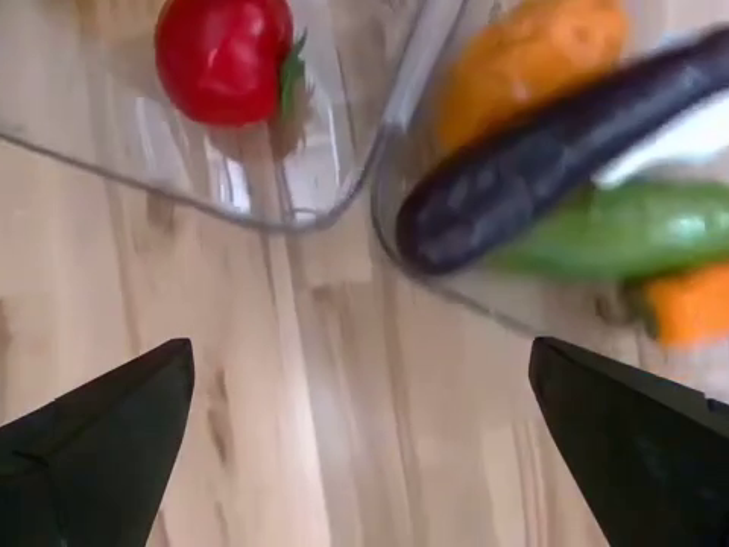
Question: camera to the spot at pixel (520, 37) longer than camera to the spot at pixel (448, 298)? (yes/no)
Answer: No

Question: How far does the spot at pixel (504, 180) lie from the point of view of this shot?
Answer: Approx. 7.6 inches

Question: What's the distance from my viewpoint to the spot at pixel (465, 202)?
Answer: Approx. 7.7 inches

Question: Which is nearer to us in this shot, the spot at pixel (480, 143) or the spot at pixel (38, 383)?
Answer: The spot at pixel (480, 143)

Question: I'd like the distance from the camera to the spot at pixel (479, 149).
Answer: Approx. 7.9 inches

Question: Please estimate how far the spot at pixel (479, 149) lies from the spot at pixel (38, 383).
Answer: Approx. 10.3 inches

